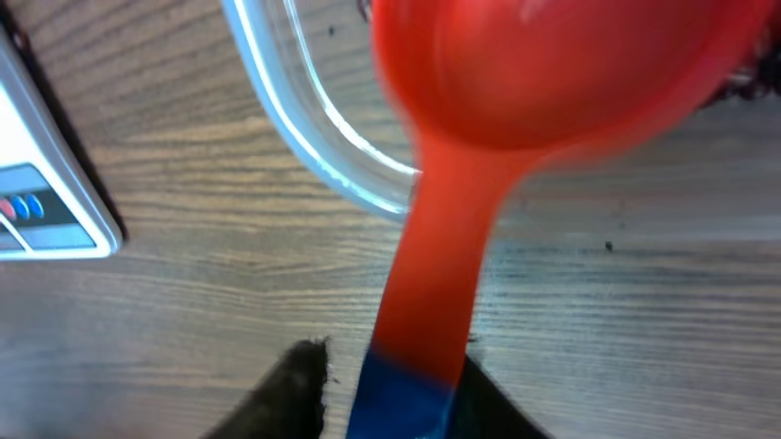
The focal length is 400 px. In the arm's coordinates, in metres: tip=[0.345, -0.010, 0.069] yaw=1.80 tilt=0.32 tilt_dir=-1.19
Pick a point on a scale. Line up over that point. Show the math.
Scale: at (57, 224)
Going straight down, the gripper lands at: (448, 220)
Error right in the image ≈ -0.220 m
Error up in the image ≈ -0.033 m
Image right, in the arm's axes = (cos(yaw), sin(yaw)) = (cos(1.80), sin(1.80)) = (-0.227, 0.974)
Image up, in the arm's axes = (-sin(yaw), cos(yaw)) = (-0.974, -0.227)
Move = error right · image right + error up · image up = -0.220 · (-0.227, 0.974) + (-0.033) · (-0.974, -0.227) = (0.082, -0.207) m
Goal = tip + move = (0.345, -0.010) + (0.082, -0.207) = (0.427, -0.217) m
Length of the move = √(0.082² + (-0.207)²) = 0.223 m
Lined up to begin with (within 0.02 m)? 0.223 ≥ 0.02, so no
